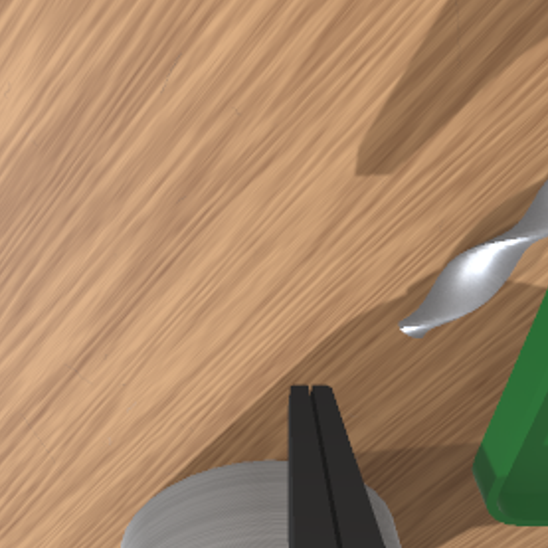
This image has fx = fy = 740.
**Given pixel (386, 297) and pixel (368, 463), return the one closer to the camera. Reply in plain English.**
Pixel (386, 297), it seems.

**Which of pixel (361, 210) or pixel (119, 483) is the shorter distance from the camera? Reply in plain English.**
The closer one is pixel (361, 210).

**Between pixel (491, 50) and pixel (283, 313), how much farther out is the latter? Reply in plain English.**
It's 35 millimetres farther away.

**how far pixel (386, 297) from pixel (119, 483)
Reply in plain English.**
They're about 97 millimetres apart.

